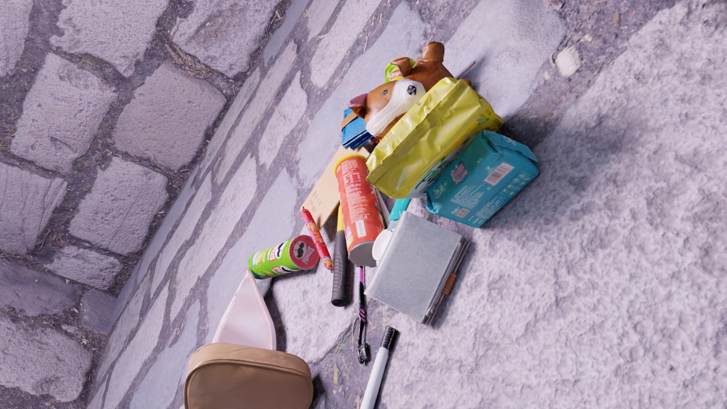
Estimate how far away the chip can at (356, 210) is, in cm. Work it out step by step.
Edge pixels: (351, 154), (371, 267)
Physical size across the line of sight ≈ 20.0 cm
Size in pixels = √((371 − 351)² + (267 − 154)²) = 115 px
Focal length ≈ 520 px
Distance from the camera = focal length × physical size ÷ size in pixels = 520 × 20.0 ÷ 115 = 90.4 cm
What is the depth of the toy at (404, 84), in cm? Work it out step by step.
Edge pixels: (342, 129), (441, 43)
Physical size across the line of sight ≈ 21.3 cm
Size in pixels = √((441 − 342)² + (129 − 43)²) = 131 px
Distance from the camera = focal length × physical size ÷ size in pixels = 520 × 21.3 ÷ 131 = 84.5 cm
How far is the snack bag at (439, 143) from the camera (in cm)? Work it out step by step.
Edge pixels: (375, 188), (481, 95)
Physical size across the line of sight ≈ 18.4 cm
Size in pixels = √((481 − 375)² + (188 − 95)²) = 141 px
Distance from the camera = focal length × physical size ÷ size in pixels = 520 × 18.4 ÷ 141 = 67.9 cm
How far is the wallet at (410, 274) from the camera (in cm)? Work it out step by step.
Edge pixels: (437, 224), (396, 310)
Physical size across the line of sight ≈ 13.0 cm
Size in pixels = √((437 − 396)² + (310 − 224)²) = 95 px
Distance from the camera = focal length × physical size ÷ size in pixels = 520 × 13.0 ÷ 95 = 71.2 cm
